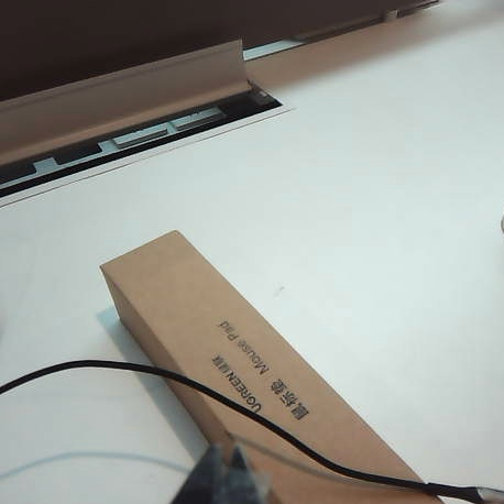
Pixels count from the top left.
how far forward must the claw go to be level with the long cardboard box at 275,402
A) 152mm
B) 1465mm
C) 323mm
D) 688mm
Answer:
A
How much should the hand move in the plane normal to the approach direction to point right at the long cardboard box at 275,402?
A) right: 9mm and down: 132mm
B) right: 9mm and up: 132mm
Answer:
A
